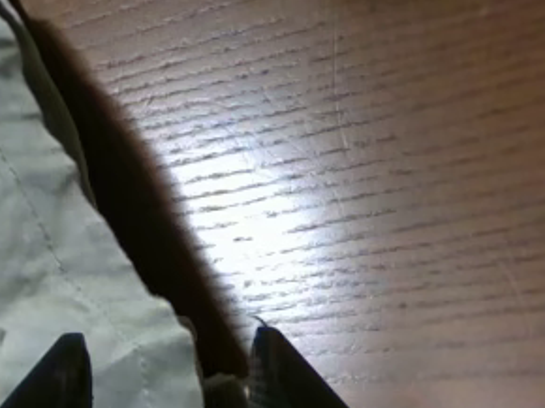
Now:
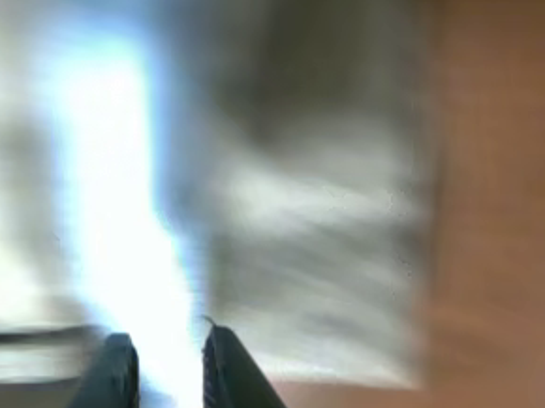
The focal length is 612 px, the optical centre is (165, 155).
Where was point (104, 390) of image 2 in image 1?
on the gripper
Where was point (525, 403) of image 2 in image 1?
out of view
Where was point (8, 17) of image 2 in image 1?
out of view
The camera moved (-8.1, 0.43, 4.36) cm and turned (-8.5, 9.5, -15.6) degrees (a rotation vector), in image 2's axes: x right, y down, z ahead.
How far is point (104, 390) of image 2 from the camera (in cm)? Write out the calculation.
In image 1: it moves with the camera, so can't triangulate
Depth ≈ 7.3 cm
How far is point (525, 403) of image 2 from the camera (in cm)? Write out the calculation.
In image 1: out of view, so can't triangulate
Depth ≈ 17.1 cm
